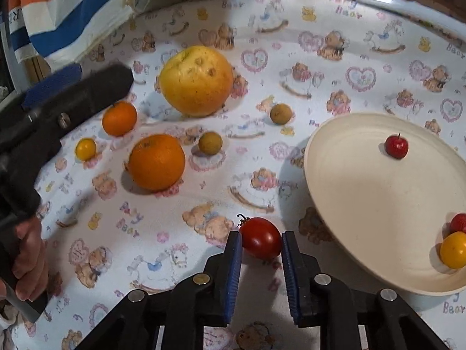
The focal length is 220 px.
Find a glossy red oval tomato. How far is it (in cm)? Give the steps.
Position in the image: (260, 235)
Edges: (259, 217), (262, 259)
Span in the image = sqrt((262 - 259)**2 + (259 - 217)**2) = 42 px
Real span ~ 2.4 cm
Distance = focal length * real span / span in the image = 220 * 2.4 / 42 = 12.6 cm
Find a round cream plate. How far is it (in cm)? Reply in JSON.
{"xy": [386, 208], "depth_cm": 15.1}
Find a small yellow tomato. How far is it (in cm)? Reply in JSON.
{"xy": [84, 150], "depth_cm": 19.6}
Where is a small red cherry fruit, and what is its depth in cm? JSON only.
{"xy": [396, 145], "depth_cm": 18.4}
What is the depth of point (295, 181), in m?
0.18
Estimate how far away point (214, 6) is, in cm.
19.7
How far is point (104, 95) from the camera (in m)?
0.07
